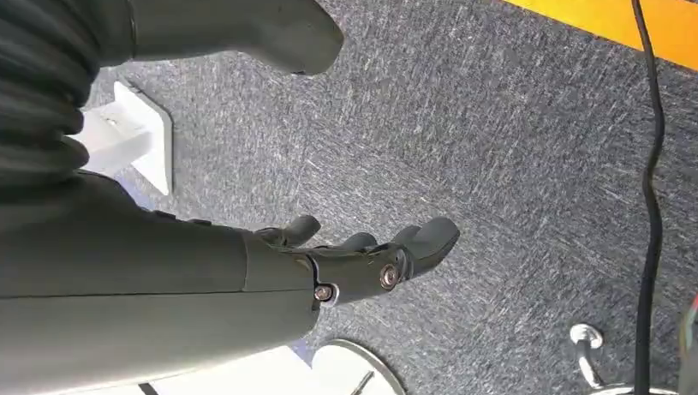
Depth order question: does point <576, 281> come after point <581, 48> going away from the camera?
Yes.
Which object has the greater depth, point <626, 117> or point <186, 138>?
Point <186, 138>.
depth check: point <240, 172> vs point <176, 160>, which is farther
Point <176, 160>.
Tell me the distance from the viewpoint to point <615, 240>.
About 57.6cm.
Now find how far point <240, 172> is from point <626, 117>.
About 92.3cm.
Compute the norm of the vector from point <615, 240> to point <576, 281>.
About 10.2cm.
